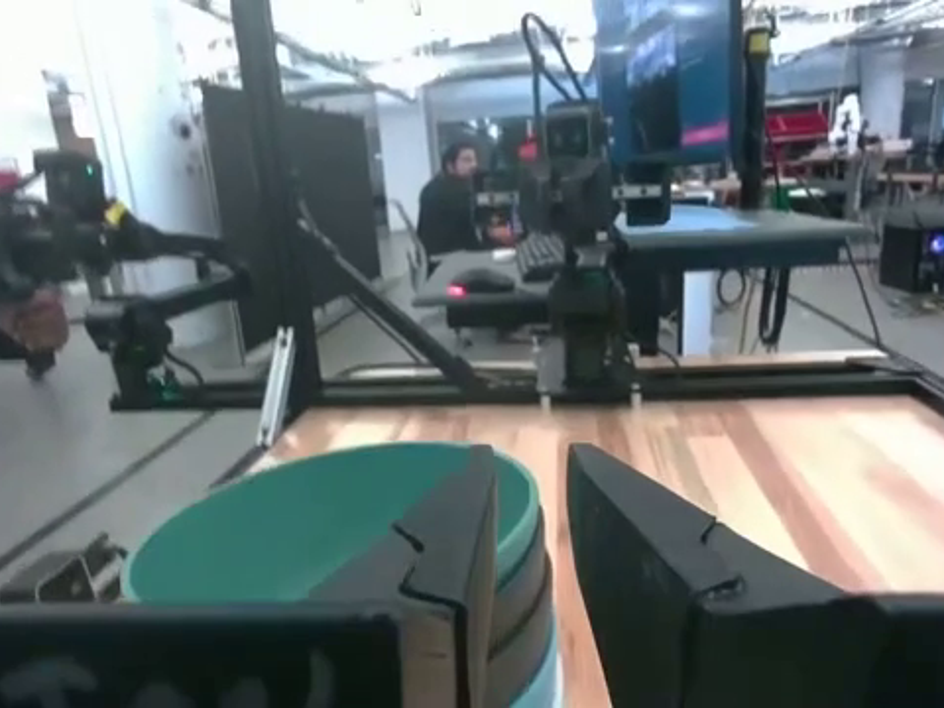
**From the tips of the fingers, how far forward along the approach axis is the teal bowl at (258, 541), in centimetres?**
14.2 centimetres

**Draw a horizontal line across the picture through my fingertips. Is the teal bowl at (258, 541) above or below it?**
below

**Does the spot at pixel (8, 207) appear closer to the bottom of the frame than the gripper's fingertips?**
no

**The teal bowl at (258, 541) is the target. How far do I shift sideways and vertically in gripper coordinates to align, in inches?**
left: 4.1 inches, down: 4.8 inches

